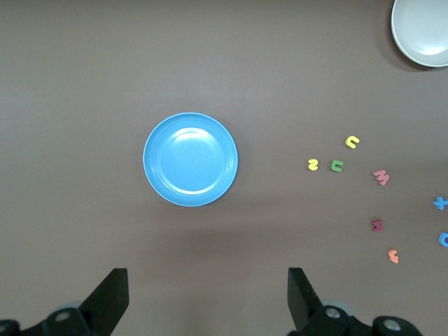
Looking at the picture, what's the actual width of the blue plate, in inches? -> 8in
